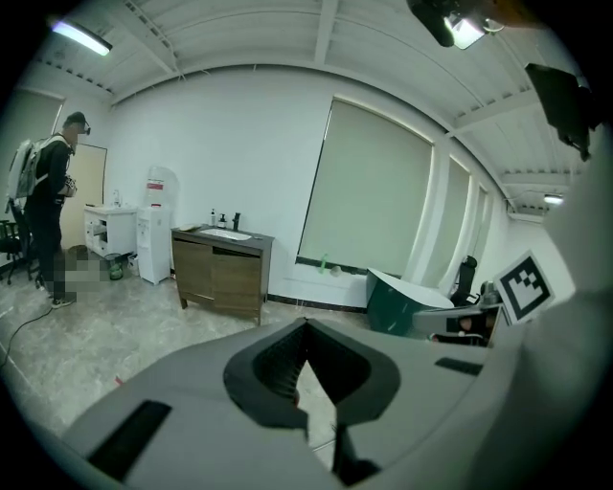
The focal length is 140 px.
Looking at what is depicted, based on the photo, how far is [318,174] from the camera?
1.514 meters

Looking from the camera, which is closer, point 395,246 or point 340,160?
point 340,160

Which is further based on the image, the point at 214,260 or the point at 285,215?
the point at 285,215

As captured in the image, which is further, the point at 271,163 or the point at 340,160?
the point at 340,160

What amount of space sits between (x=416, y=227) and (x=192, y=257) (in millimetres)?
2570

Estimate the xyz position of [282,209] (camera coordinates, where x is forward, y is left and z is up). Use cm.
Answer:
(142.5, 24.1, 38.4)

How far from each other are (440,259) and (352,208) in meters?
1.732

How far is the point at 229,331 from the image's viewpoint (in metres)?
1.050

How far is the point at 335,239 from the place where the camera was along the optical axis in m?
1.681

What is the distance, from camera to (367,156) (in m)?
1.484

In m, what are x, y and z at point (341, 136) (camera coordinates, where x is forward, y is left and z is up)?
(1.417, -0.411, 1.288)

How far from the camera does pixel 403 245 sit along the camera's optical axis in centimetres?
176.3

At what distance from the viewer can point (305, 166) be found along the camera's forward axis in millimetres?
1349

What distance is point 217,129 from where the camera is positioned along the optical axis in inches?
46.68

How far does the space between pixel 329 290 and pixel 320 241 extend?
58.6 cm

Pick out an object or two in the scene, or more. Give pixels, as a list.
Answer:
- backpack (21, 171)

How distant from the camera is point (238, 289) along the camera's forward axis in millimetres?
1051

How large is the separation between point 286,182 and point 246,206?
1.562 feet
